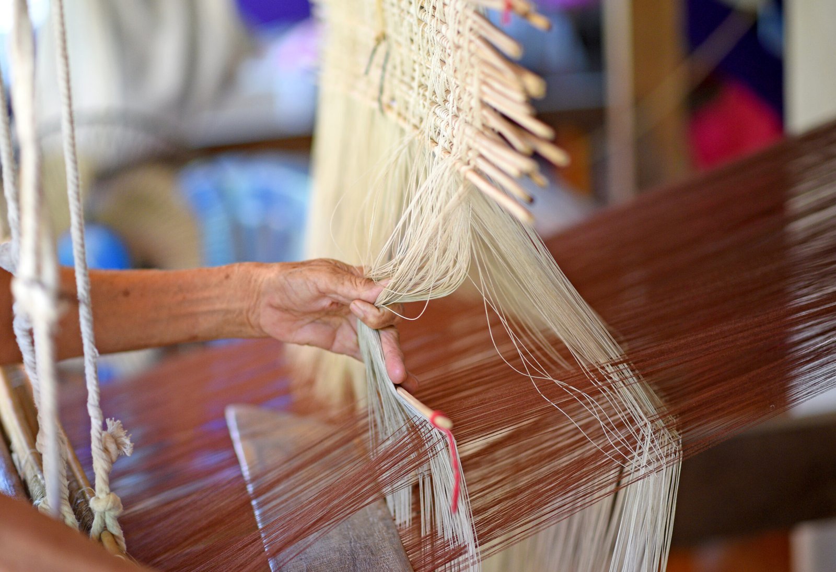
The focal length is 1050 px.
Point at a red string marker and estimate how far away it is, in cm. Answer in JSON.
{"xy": [451, 460], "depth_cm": 102.9}
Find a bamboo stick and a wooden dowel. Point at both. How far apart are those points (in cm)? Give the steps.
Bamboo stick: pixel (426, 410), depth ≈ 103.3 cm
Wooden dowel: pixel (500, 197), depth ≈ 95.6 cm
Gap across the image ≈ 21.4 cm
Depth gap = 103.3 - 95.6 = 7.7 cm
Distance = √(gap across the image² + depth gap²) = √(21.4² + 7.7²) = 22.7 cm
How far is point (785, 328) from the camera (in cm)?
124.9
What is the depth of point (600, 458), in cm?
113.8
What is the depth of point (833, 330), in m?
1.25
